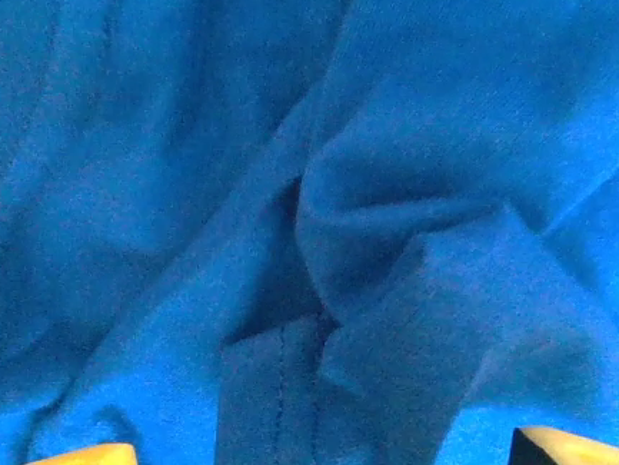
What's the range from the camera to the point at column 210, row 262 (inches)?
Answer:
approximately 4.3 inches
What's the range from the camera to the point at column 368, row 226 (inches)?
Answer:
approximately 3.9 inches
What's the range from the camera to the point at column 571, row 178 (inches)?
Answer:
approximately 3.8 inches
